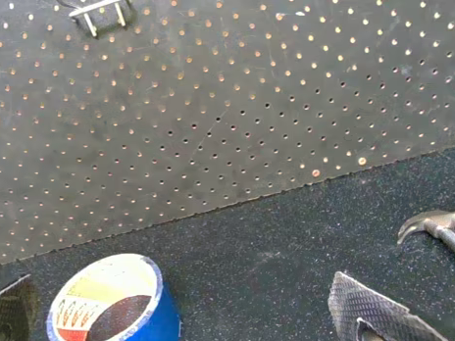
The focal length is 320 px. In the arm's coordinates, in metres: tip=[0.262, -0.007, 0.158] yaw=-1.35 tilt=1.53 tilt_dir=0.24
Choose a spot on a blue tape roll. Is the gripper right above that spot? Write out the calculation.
Blue tape roll: at (113, 309)
Where the gripper would land: below the image
Error right in the image ≈ -0.112 m
Error up in the image ≈ 0.119 m
Image right, in the arm's axes = (cos(yaw), sin(yaw)) = (cos(-1.35), sin(-1.35)) = (0.219, -0.976)
Image up, in the arm's axes = (-sin(yaw), cos(yaw)) = (0.976, 0.219)
Move = error right × image right + error up × image up = -0.112 × (0.219, -0.976) + 0.119 × (0.976, 0.219) = (0.092, 0.135) m
Target = tip + move = (0.262, -0.007) + (0.092, 0.135) = (0.354, 0.128) m
Distance to move = √(0.092² + 0.135²) = 0.163 m
Lined up (within 0.02 m)? 0.163 ≥ 0.02, so no
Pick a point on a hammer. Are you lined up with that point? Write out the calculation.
Hammer: at (450, 230)
Where the gripper would land: below the image
Error right in the image ≈ 0.176 m
Error up in the image ≈ 0.130 m
Image right, in the arm's axes = (cos(yaw), sin(yaw)) = (cos(-1.35), sin(-1.35)) = (0.219, -0.976)
Image up, in the arm's axes = (-sin(yaw), cos(yaw)) = (0.976, 0.219)
Move = error right × image right + error up × image up = 0.176 × (0.219, -0.976) + 0.130 × (0.976, 0.219) = (0.165, -0.143) m
Target = tip + move = (0.262, -0.007) + (0.165, -0.143) = (0.427, -0.150) m
Distance to move = √(0.165² + (-0.143)²) = 0.218 m
Lined up (within 0.02 m)? 0.218 ≥ 0.02, so no
